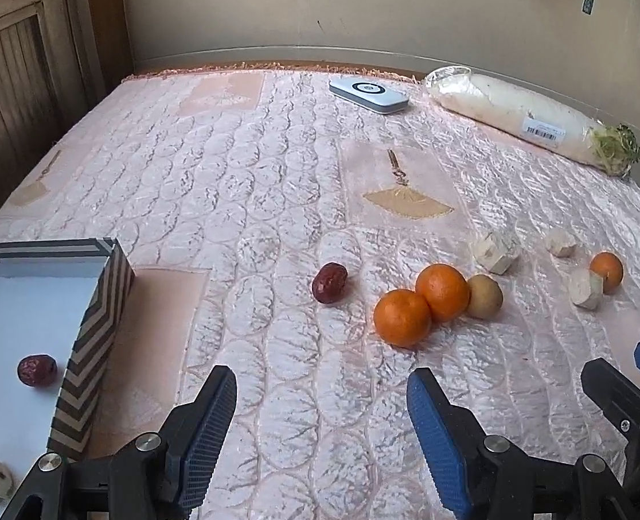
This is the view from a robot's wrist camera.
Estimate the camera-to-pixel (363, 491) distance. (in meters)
That's 0.139 m.
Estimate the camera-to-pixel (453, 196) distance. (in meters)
That's 0.299 m.
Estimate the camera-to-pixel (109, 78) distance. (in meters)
That's 0.576 m.
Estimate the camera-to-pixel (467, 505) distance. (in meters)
That's 0.057 m.
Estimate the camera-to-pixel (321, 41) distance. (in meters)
That's 0.641 m.
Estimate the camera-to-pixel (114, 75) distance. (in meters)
That's 0.589 m.
